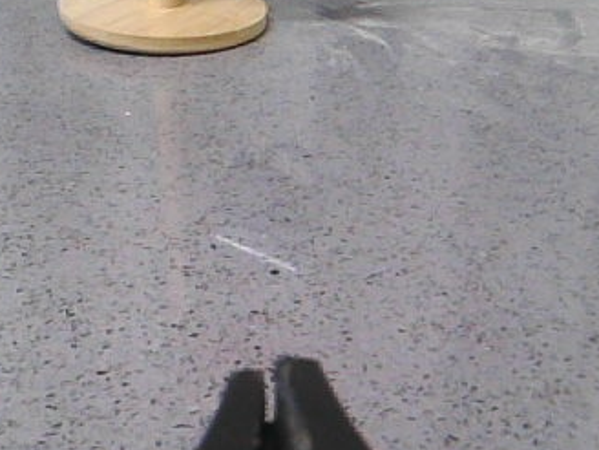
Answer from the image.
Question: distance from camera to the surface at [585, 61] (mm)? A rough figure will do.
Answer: about 505 millimeters

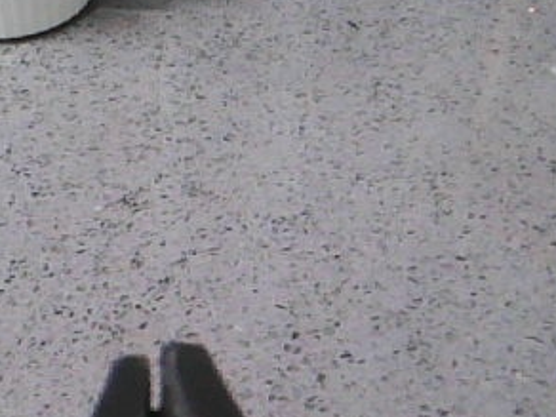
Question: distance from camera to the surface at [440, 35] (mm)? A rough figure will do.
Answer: about 373 millimeters

